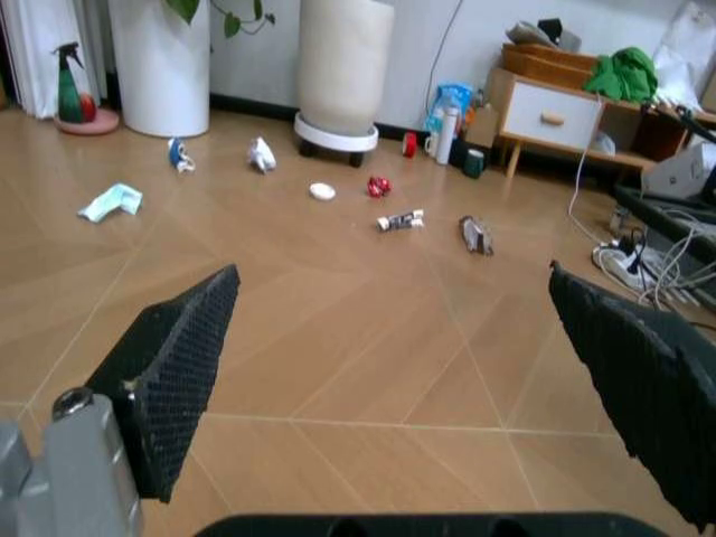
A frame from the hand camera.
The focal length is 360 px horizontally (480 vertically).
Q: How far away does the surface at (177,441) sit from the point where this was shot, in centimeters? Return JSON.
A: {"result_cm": 7.7}
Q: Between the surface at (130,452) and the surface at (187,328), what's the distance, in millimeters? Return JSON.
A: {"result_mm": 22}
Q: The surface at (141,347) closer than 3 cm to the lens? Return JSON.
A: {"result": false}
